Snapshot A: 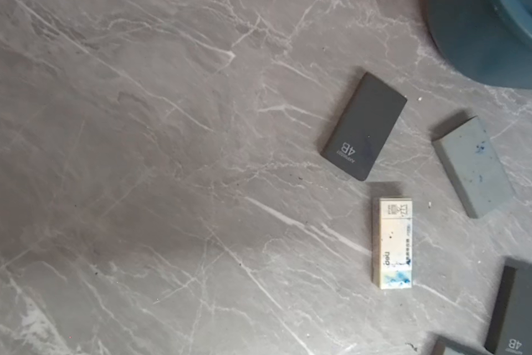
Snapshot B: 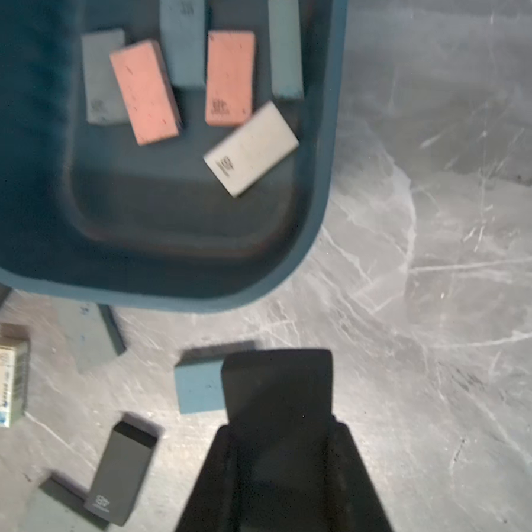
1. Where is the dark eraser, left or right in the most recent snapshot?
left
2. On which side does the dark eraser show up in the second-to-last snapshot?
right
